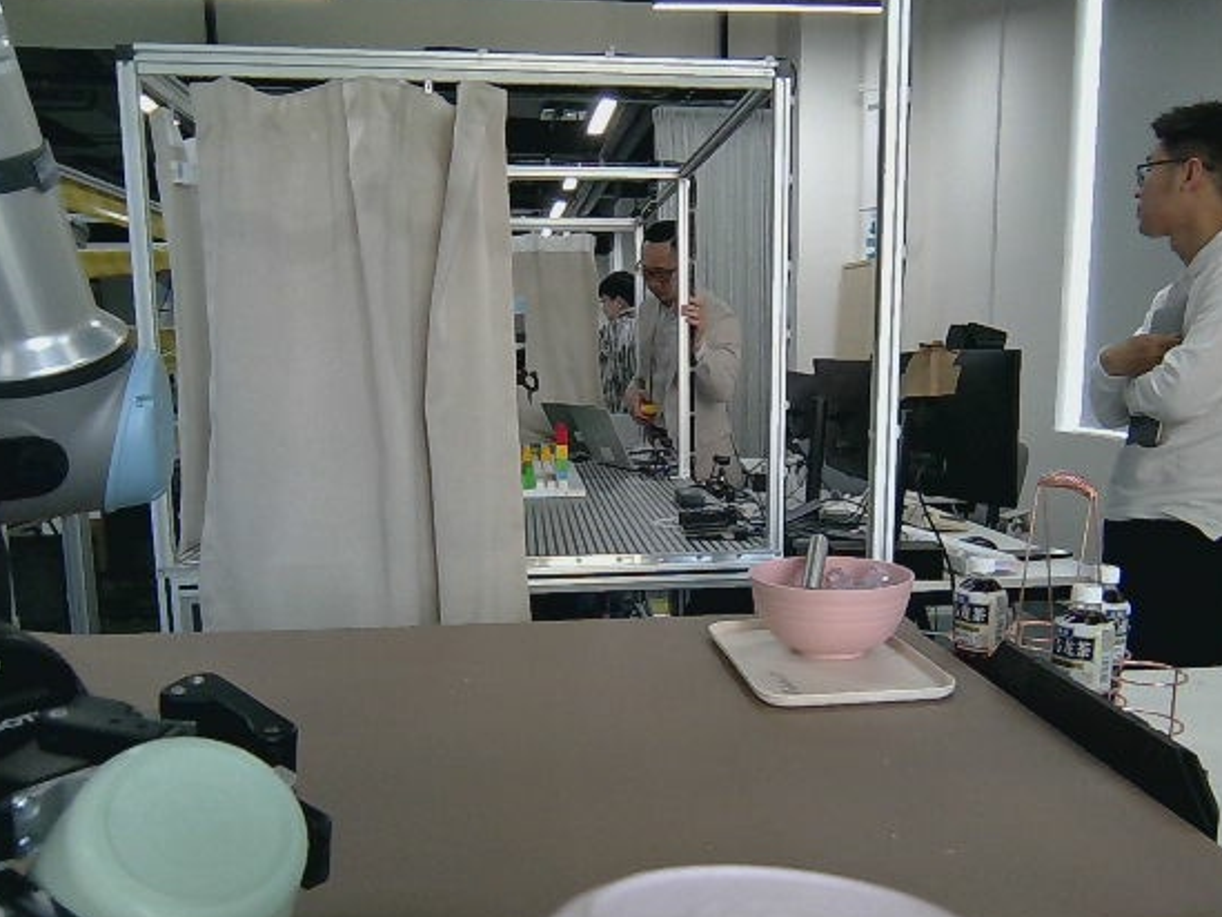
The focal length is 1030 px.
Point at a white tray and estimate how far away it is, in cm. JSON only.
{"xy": [895, 673], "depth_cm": 116.6}
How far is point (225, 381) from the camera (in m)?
1.90
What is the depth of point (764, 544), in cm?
214.2
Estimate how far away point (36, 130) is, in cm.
66.2
